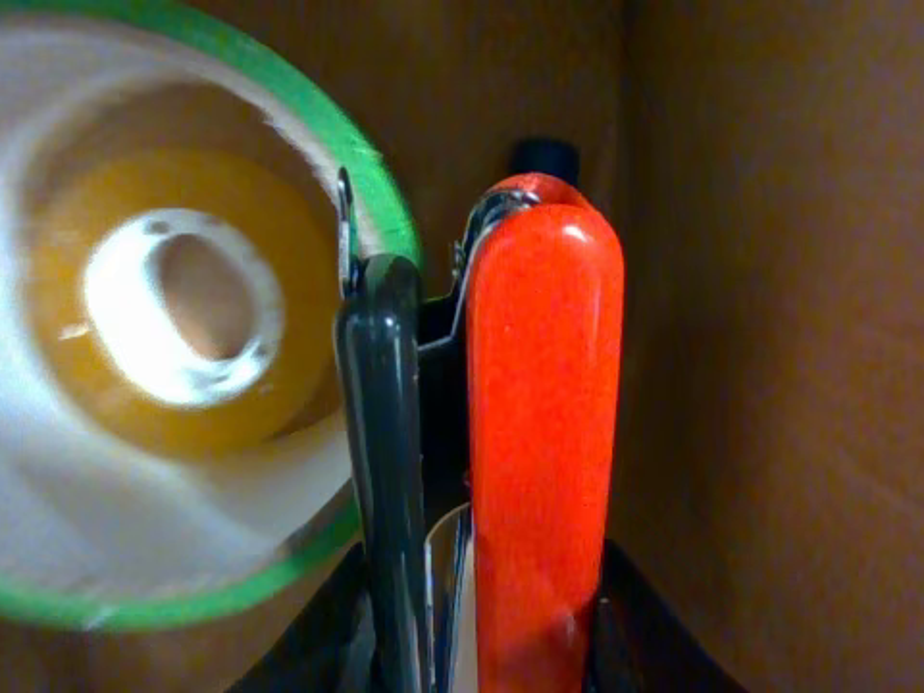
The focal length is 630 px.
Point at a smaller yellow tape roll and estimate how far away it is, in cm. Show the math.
Pixel: (195, 179)
Edge pixels: (180, 151), (180, 455)
Apparent size = 455 - 151 = 304 px
Actual size ≈ 6.8 cm
Depth = focal length · actual size / apparent size = 630 · 6.8 / 304 = 14.1 cm
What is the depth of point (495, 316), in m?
0.064
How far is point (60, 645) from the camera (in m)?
0.149
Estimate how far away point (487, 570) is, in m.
0.077
